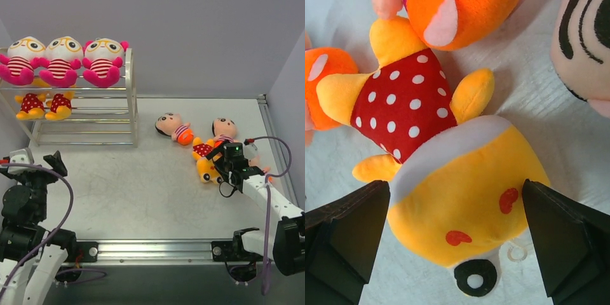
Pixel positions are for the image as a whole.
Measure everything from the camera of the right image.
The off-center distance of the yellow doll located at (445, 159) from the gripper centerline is 3 mm to the left.
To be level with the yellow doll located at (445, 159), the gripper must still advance 7 mm.
